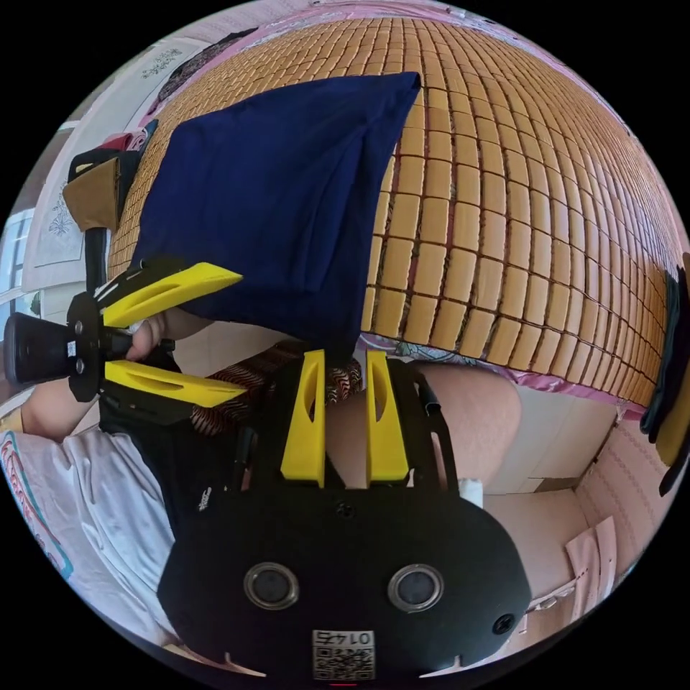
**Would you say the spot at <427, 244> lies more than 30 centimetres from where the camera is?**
no

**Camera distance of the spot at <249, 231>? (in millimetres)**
161 millimetres

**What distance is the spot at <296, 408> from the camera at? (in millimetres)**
78 millimetres

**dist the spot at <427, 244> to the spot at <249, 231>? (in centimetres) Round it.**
16 centimetres

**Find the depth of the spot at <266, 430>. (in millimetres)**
70 millimetres

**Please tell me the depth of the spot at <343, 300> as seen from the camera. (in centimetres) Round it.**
16 centimetres

